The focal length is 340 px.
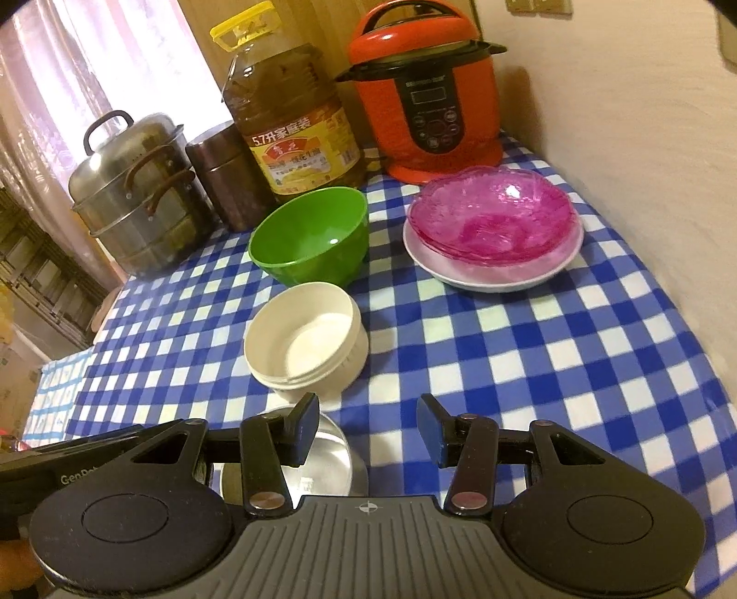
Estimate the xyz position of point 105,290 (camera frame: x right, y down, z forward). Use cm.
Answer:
(-181.4, -19.7, 188.2)

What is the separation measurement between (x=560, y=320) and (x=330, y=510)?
304mm

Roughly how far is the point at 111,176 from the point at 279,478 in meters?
0.630

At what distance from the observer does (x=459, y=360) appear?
0.299 metres

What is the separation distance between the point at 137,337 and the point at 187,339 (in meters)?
0.139

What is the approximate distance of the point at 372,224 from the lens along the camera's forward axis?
47.7cm

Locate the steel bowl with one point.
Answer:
[332, 457]

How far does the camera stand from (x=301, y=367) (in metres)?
0.347

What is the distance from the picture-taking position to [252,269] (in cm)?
50.9

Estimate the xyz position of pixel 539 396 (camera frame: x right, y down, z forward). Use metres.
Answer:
(0.141, 0.064, 0.252)

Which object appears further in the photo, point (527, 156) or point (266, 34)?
point (527, 156)

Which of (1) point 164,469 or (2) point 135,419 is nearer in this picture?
(1) point 164,469

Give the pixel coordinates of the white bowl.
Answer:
[309,340]

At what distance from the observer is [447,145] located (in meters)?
0.427

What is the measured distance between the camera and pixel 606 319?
0.891ft

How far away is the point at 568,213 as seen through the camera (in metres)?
0.306

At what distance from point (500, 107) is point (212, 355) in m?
0.670

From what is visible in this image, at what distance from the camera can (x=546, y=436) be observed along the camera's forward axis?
0.078 metres

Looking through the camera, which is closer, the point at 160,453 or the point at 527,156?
the point at 160,453
